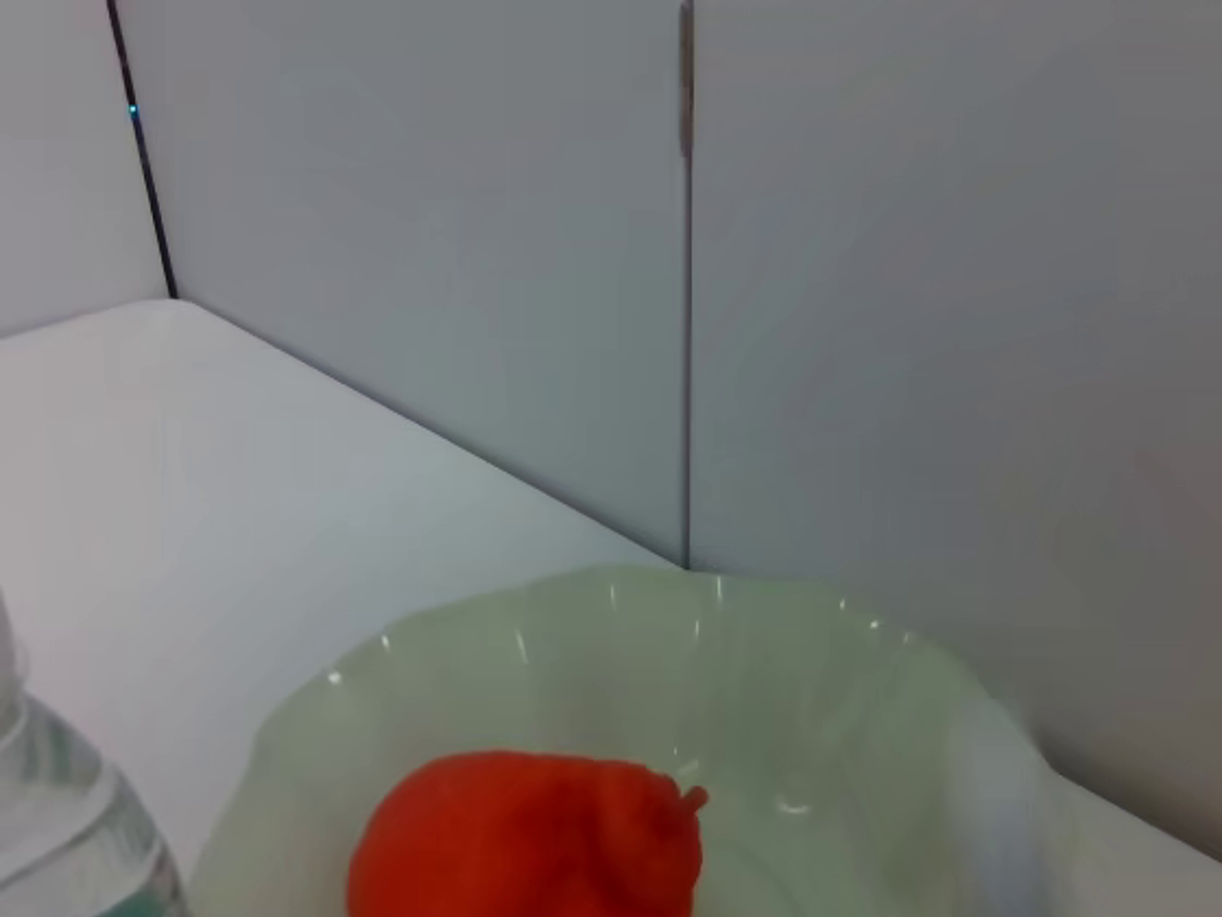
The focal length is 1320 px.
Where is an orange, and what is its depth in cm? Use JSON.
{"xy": [522, 898], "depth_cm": 31.7}
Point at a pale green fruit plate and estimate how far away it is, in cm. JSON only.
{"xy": [849, 675], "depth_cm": 40.9}
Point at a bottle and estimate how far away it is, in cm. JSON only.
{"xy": [66, 898], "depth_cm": 22.3}
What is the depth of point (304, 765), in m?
0.36
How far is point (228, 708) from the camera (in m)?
0.46
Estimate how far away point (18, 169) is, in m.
0.68
